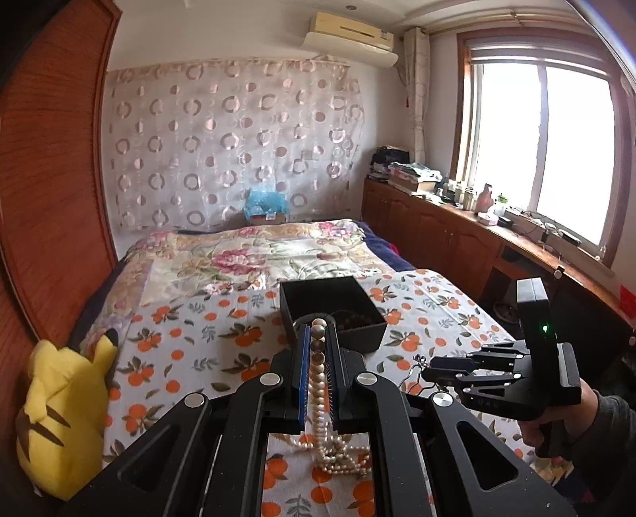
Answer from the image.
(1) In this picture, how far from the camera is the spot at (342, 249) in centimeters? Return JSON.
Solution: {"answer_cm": 134}
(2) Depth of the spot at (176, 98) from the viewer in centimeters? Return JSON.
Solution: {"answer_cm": 134}
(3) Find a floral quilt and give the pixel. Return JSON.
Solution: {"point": [246, 254]}
